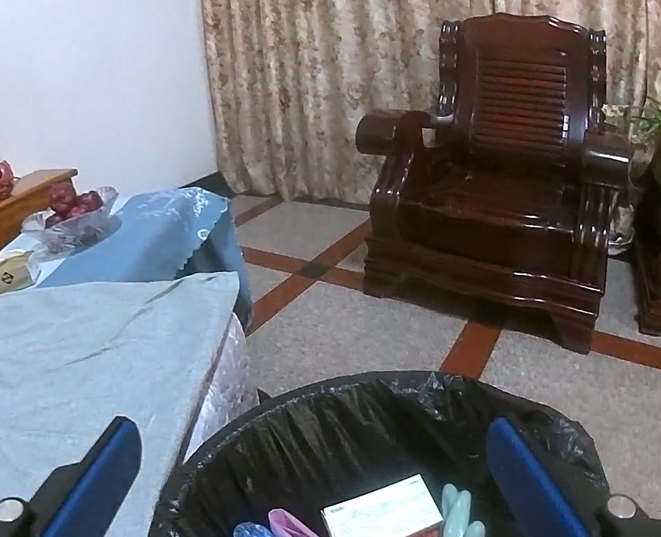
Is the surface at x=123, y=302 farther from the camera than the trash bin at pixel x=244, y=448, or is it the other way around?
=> the surface at x=123, y=302
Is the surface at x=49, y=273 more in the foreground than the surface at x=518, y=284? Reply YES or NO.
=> YES
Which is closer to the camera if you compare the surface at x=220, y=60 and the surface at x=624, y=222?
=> the surface at x=624, y=222
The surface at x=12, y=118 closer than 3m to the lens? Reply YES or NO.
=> YES
